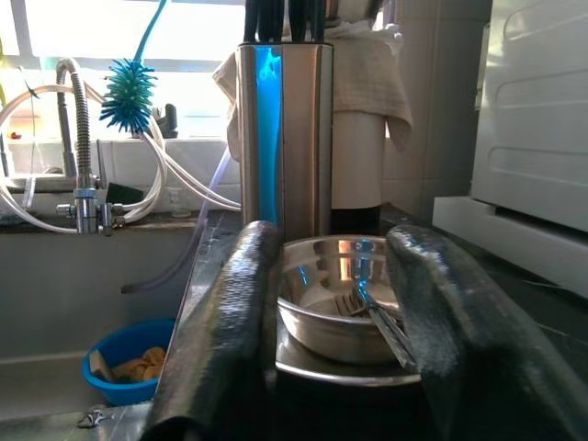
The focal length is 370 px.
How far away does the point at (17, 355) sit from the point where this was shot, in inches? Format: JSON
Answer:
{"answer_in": 23.6}
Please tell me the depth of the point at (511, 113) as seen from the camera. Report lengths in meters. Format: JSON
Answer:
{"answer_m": 0.460}
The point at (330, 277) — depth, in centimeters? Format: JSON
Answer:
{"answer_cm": 29.4}
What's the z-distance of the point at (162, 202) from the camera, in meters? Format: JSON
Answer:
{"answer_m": 0.621}
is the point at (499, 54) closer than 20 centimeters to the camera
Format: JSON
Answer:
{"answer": false}
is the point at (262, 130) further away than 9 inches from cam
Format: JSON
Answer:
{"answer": true}
